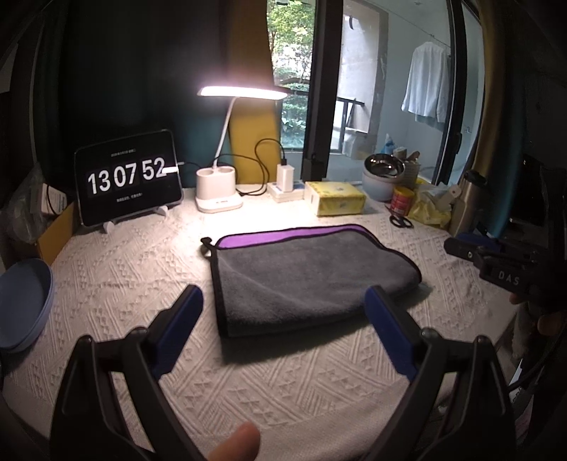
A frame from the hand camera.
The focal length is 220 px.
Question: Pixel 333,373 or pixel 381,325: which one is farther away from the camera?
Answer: pixel 333,373

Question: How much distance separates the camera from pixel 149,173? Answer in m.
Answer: 0.408

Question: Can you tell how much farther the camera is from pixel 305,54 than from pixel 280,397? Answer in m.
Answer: 1.865

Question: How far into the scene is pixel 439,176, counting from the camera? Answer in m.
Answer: 0.977

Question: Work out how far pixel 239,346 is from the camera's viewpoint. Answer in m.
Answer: 0.208

